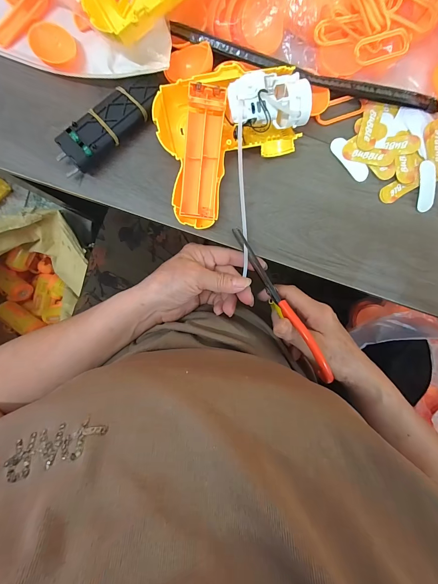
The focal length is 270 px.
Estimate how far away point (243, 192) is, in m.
0.26
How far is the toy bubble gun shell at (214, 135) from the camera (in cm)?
25.5
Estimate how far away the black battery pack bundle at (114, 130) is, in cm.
25.3
